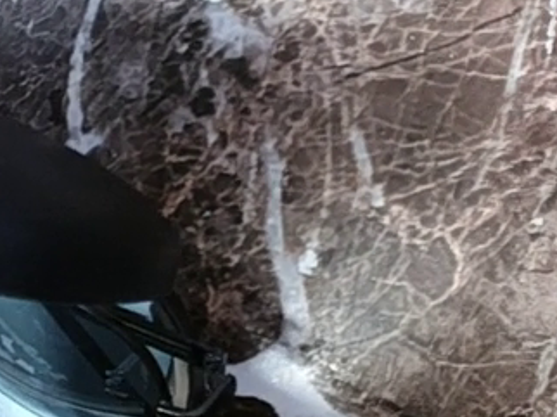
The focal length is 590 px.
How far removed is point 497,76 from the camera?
89mm

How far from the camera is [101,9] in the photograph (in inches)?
4.84

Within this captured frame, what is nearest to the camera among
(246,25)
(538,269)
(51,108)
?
(538,269)

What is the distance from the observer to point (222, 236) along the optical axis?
11.0cm

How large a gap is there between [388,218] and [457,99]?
0.073 feet

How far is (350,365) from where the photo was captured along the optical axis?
0.325 feet

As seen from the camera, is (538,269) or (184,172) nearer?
(538,269)

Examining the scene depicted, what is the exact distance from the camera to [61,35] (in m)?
0.128

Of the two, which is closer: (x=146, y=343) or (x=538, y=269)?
(x=538, y=269)

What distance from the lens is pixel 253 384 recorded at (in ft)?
0.349

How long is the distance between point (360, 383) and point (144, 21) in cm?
8.3

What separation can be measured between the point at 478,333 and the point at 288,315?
0.109 feet

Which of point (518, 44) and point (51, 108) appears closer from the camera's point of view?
point (518, 44)

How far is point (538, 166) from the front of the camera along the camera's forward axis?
87 mm

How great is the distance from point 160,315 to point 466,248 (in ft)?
0.186

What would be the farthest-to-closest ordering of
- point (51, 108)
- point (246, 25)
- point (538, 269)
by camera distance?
point (51, 108)
point (246, 25)
point (538, 269)

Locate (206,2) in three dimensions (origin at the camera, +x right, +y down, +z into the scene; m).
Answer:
(-0.014, -0.040, 0.111)

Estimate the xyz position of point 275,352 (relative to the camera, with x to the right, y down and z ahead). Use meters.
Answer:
(0.000, 0.026, 0.105)

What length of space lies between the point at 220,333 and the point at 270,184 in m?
0.029

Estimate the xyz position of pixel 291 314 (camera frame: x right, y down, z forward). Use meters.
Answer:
(0.002, 0.018, 0.104)

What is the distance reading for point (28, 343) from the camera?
0.389ft

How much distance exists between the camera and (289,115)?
0.104 m

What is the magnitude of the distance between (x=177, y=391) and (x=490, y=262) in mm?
61
